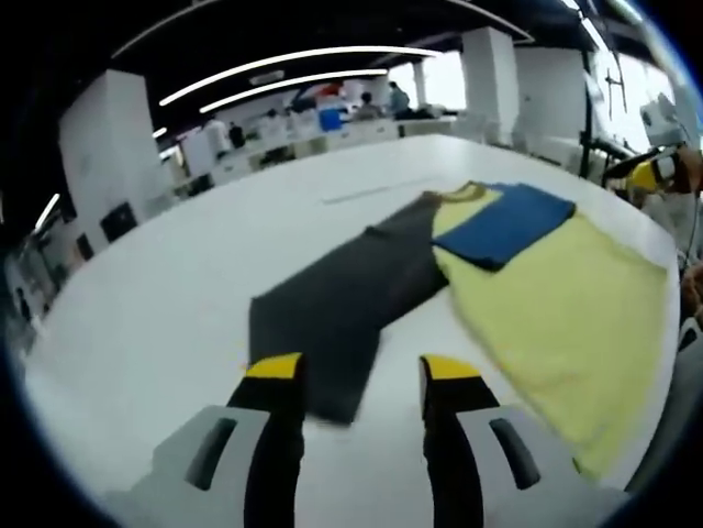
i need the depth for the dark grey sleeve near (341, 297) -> approximately 9.0 inches
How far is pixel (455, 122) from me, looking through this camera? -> approximately 83.2 inches
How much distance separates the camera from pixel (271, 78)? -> approximately 157.8 inches
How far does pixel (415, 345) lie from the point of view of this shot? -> approximately 6.7 inches
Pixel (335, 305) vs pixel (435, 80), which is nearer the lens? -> pixel (335, 305)
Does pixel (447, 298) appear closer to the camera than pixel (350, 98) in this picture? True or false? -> true
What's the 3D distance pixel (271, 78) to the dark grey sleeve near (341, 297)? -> approximately 241.1 inches
